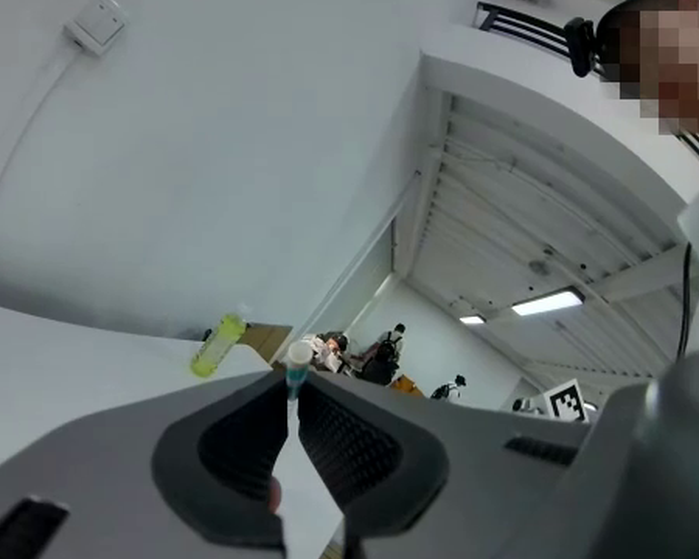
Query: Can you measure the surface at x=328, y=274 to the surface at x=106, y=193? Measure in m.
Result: around 1.379 m
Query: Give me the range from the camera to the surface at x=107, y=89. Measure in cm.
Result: around 17.7 cm
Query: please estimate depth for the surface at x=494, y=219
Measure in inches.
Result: around 87.5 in
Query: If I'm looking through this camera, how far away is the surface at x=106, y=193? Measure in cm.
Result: around 27.4 cm
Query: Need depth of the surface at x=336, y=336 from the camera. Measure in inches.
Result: around 191.5 in
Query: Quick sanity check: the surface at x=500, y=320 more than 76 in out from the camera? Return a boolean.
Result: true
